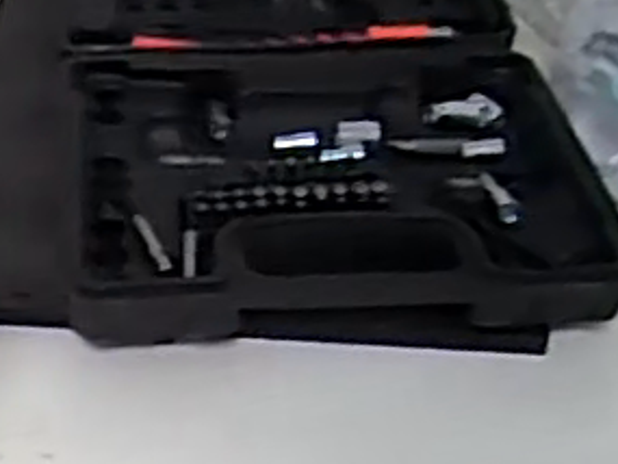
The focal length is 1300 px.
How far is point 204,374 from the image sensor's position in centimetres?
47.3

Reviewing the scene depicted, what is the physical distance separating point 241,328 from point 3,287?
97mm

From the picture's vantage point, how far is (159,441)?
443mm

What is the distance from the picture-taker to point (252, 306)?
0.460 meters

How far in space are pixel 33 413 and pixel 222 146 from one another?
0.161m

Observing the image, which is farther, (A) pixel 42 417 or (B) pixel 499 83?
(B) pixel 499 83

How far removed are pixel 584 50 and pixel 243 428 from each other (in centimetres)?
25.1

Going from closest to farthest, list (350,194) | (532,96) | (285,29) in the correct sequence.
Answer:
1. (350,194)
2. (532,96)
3. (285,29)

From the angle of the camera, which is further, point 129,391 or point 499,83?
point 499,83

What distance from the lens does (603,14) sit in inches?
24.44

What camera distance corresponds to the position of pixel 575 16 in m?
0.606

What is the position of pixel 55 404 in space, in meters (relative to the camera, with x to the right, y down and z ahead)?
(-0.089, 0.061, 0.452)

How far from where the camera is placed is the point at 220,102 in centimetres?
56.3

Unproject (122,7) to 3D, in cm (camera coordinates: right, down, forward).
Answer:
(-9.1, -11.0, 62.9)

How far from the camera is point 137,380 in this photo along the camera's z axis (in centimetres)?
46.6

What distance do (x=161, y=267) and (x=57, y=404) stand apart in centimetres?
6.1

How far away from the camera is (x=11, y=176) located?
1.734 ft

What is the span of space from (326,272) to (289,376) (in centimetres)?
4.3

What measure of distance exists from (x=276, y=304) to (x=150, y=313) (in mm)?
45

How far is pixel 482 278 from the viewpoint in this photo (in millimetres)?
473

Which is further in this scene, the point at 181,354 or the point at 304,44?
the point at 304,44

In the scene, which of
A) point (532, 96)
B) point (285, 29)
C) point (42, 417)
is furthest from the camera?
point (285, 29)

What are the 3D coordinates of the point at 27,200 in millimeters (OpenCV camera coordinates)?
(-113, -13, 514)
